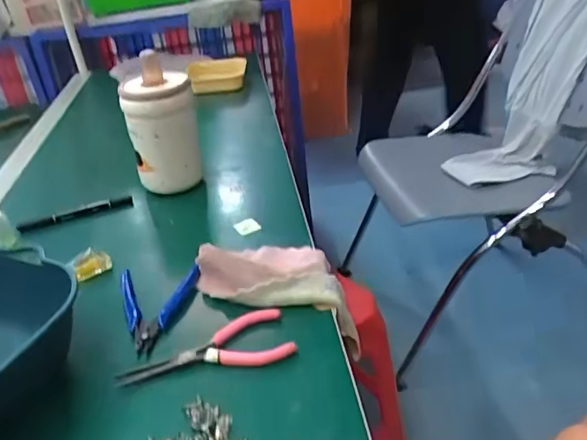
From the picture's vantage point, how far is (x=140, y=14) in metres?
1.199

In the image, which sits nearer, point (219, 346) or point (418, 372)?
point (219, 346)

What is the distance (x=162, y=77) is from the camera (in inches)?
24.66

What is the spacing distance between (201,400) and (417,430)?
3.733 ft

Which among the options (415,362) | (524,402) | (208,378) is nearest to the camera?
(208,378)

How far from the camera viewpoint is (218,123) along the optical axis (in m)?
0.903

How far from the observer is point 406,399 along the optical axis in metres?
1.336

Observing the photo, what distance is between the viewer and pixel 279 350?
42.0cm

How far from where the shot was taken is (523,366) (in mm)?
1394

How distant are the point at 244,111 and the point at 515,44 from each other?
0.949 metres

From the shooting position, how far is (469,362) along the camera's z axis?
1349 millimetres

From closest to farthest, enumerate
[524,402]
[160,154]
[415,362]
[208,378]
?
[208,378]
[160,154]
[415,362]
[524,402]

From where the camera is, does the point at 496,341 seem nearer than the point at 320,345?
No

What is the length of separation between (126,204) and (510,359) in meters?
1.123

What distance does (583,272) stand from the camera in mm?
1320

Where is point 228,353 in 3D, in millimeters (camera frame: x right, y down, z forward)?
(-52, 107, 415)

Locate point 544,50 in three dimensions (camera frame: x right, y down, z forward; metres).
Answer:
(0.656, -0.445, 1.399)

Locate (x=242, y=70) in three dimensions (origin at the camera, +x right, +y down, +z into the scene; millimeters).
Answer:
(-114, -329, 1143)

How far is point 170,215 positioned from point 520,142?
1.104 m

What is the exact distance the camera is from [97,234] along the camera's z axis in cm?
61.2

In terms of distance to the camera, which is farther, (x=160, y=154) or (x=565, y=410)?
(x=565, y=410)

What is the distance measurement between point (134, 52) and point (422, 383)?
1.334m

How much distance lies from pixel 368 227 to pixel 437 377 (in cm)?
47.0
